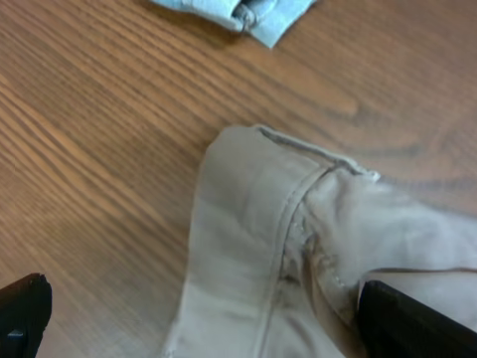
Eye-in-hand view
(1) What about the cloth at column 306, row 230, within 120 millimetres of the jaw tips? Answer yes or no.
Solution: yes
